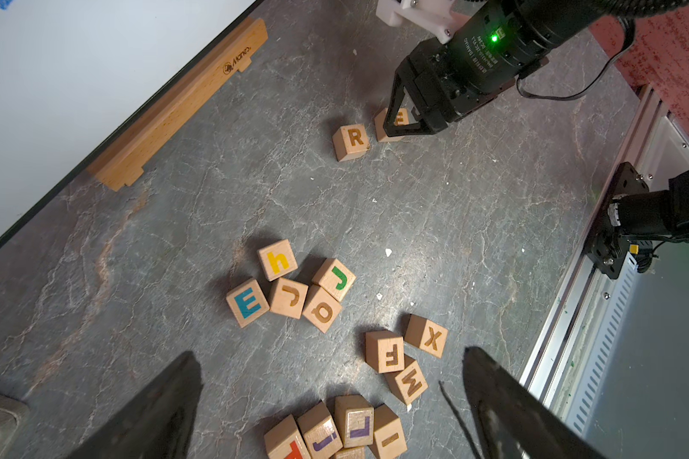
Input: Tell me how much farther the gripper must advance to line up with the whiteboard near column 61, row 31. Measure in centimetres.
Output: 13.2 centimetres
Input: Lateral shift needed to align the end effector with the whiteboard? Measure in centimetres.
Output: left 15.9 centimetres
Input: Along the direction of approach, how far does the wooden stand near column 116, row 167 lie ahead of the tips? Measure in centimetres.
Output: 14.1 centimetres
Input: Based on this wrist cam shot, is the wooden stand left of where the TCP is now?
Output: yes
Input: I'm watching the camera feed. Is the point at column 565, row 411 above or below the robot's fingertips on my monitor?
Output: below
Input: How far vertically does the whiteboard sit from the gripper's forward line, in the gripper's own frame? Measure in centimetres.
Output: up 9.4 centimetres
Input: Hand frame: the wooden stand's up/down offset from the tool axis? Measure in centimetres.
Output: up 1.1 centimetres
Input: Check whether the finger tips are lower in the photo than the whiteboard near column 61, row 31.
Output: yes
